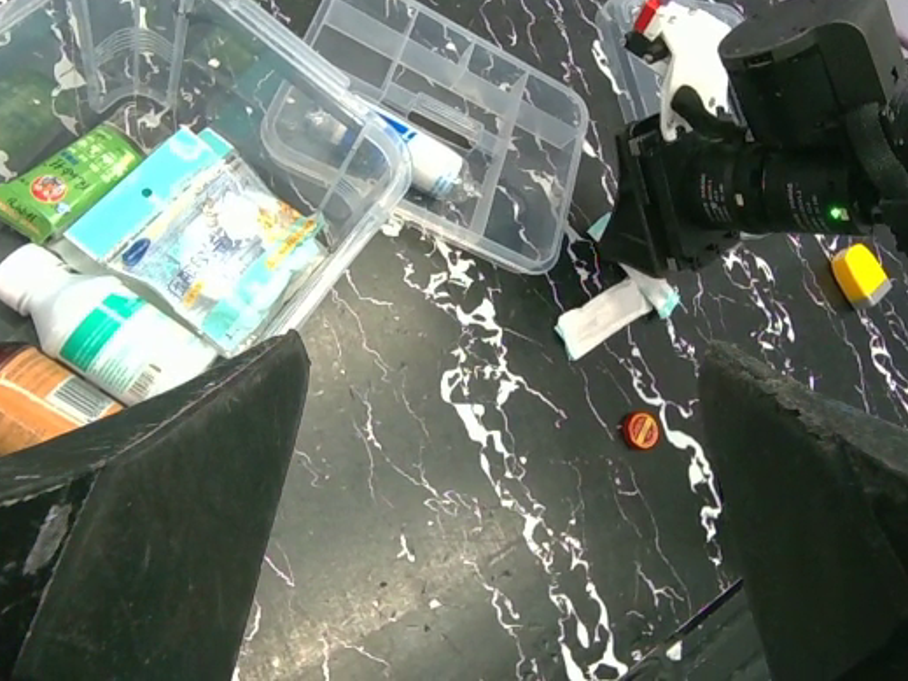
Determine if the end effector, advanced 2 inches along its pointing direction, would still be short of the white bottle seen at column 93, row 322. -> Yes
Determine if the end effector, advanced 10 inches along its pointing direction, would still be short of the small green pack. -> No
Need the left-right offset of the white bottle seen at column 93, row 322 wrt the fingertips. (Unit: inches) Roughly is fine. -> 7 inches to the left
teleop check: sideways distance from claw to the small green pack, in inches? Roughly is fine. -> 9 inches to the left
